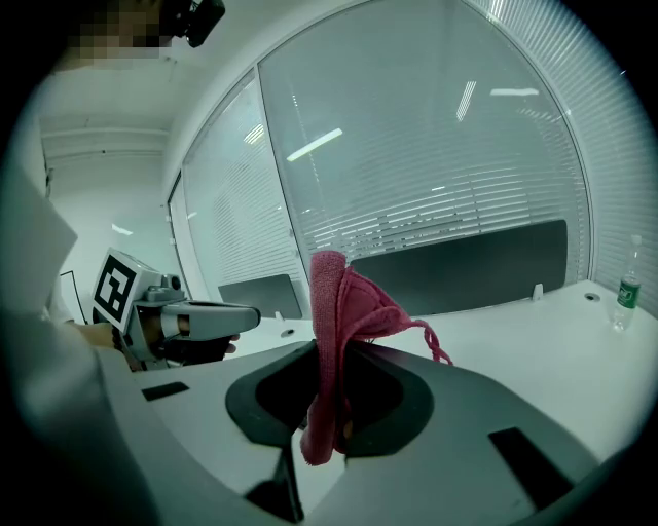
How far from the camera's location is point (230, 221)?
85.1cm

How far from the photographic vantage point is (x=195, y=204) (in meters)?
1.059

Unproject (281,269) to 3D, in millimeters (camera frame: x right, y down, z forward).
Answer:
(-250, 24, 747)

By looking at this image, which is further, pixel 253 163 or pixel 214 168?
pixel 214 168

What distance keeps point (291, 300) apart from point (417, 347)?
564 mm

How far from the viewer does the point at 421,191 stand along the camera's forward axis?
428 millimetres

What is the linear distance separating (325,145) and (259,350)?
86.4 cm

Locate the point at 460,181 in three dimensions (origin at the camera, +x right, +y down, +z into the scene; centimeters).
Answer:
(39.7, -25.9, 36.4)

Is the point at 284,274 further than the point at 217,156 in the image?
No

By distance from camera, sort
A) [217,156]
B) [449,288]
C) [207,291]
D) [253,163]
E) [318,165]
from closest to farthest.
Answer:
[449,288]
[318,165]
[253,163]
[217,156]
[207,291]

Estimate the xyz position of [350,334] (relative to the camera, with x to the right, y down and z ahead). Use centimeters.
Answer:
(1.2, 4.6, 9.7)

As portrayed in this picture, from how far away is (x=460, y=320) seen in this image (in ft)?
1.308

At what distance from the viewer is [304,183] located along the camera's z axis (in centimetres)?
59.2

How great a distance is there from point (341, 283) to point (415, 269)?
0.437 metres

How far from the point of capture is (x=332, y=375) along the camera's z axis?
0.300ft

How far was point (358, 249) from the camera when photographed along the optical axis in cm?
57.2

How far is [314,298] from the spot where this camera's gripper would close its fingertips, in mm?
30

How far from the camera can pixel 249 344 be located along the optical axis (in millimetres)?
618

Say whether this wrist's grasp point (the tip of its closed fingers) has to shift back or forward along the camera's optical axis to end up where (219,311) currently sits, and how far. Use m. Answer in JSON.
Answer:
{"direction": "forward", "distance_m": 0.038}

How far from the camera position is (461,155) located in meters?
0.339

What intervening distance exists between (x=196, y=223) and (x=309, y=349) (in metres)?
1.613

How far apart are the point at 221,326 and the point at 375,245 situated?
0.503 meters

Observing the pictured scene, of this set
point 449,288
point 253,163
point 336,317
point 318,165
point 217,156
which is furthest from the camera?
point 217,156

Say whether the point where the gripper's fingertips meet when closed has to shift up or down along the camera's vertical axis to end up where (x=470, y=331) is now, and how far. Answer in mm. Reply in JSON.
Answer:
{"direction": "down", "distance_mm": 138}

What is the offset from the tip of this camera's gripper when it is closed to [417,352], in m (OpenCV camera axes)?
(0.240, 0.185, 0.248)

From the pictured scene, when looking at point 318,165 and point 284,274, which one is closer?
point 318,165

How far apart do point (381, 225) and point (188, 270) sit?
2300mm
